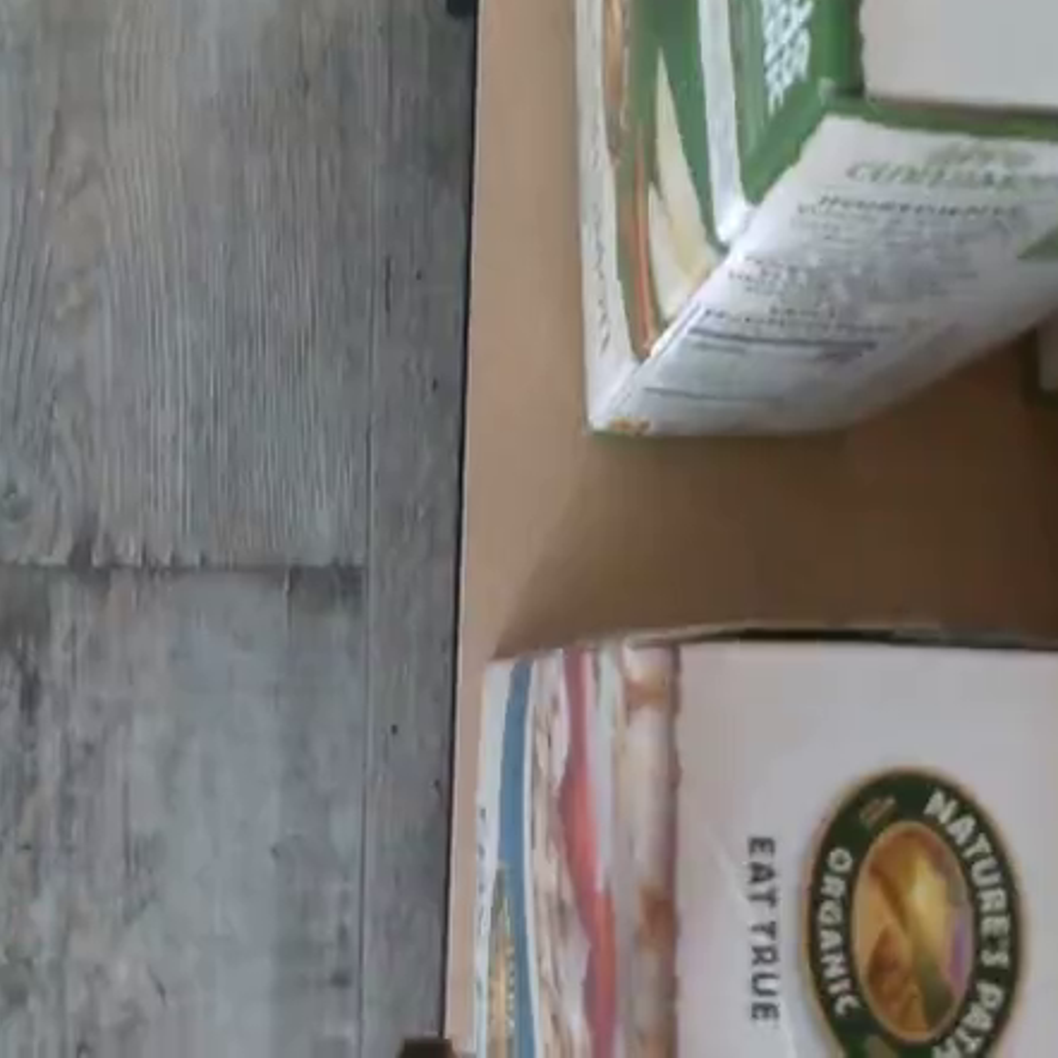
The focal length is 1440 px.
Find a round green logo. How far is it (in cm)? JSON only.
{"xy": [913, 908], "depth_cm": 13.8}
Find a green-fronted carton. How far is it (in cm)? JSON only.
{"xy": [879, 135], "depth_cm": 15.4}
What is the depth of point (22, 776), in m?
0.404
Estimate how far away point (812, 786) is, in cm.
13.9
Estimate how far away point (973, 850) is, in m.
0.139
